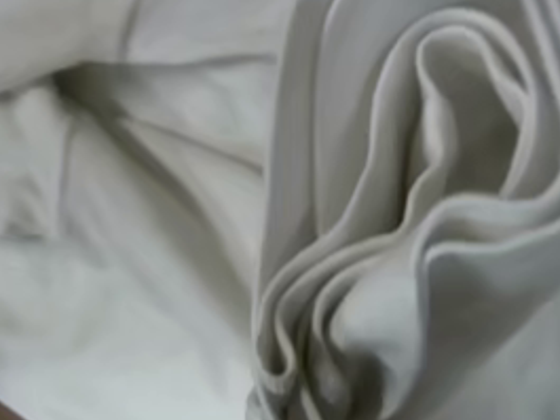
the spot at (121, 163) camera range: 18.4 centimeters.
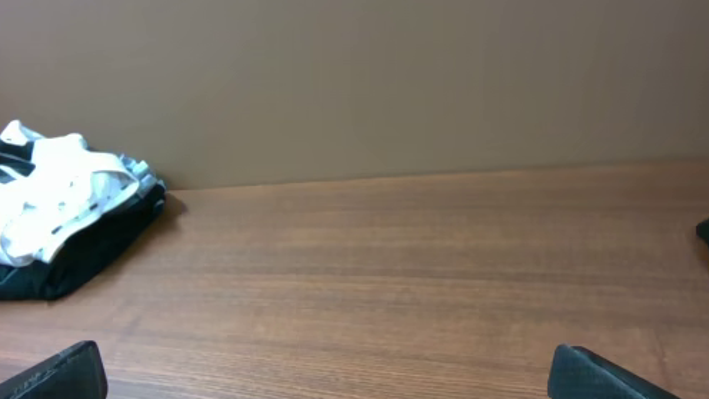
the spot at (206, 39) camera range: 62.6 centimeters.
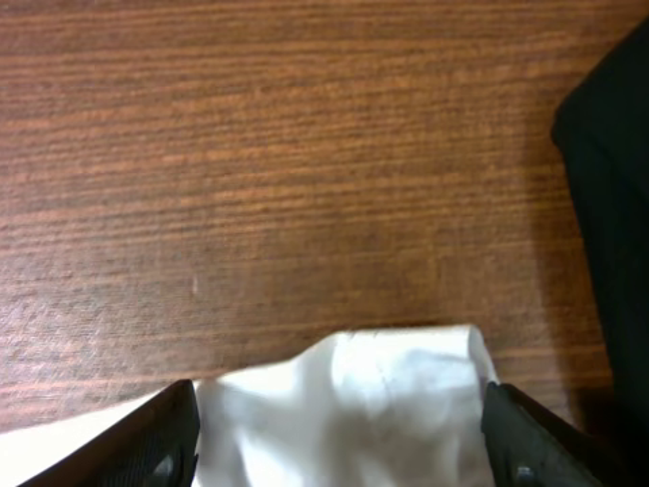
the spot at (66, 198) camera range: 12.1 centimeters.
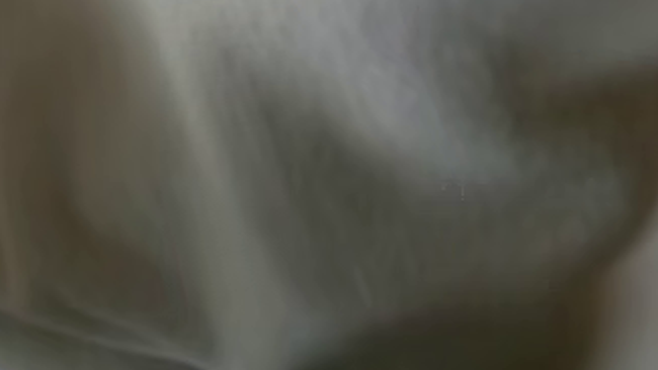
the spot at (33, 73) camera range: 10.2 centimeters.
